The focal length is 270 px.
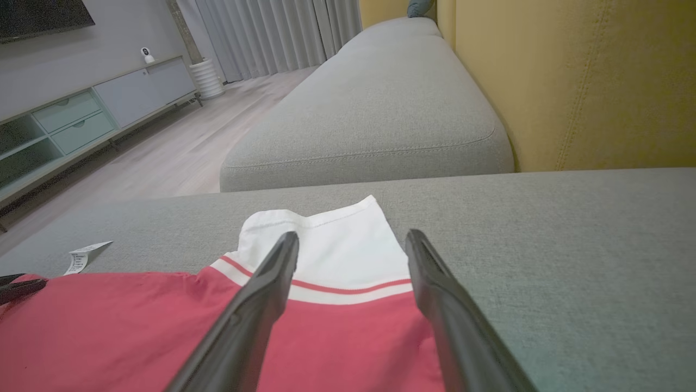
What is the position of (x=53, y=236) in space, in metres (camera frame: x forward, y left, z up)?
(0.371, 0.430, -0.026)

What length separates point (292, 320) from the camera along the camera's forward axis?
0.16 meters

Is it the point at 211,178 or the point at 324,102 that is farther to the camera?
the point at 211,178

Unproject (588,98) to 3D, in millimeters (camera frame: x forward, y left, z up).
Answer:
(298, -277, 138)

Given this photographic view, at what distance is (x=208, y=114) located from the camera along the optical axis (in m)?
2.45

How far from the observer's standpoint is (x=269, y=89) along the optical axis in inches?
109.83

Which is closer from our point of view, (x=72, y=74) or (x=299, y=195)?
(x=299, y=195)

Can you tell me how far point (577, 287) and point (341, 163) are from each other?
0.36 metres

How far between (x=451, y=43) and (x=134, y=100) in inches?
93.42

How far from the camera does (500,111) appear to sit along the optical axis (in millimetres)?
518

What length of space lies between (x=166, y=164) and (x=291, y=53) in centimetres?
241.5

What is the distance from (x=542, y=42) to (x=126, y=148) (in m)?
2.74

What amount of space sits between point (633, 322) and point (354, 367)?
0.14m

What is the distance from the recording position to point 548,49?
327mm

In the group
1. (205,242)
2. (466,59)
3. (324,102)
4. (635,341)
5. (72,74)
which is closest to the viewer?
(635,341)

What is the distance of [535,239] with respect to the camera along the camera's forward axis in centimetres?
18.3

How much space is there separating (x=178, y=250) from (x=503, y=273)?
275mm

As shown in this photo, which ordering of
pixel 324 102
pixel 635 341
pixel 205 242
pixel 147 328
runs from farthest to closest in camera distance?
pixel 324 102, pixel 205 242, pixel 147 328, pixel 635 341

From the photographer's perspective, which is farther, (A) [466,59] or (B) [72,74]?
(B) [72,74]

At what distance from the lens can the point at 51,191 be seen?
1699mm

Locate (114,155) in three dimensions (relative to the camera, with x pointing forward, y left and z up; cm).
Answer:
(204.4, 182.9, 48.8)

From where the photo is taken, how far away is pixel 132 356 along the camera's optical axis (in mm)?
166

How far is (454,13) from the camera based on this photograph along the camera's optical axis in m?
1.13
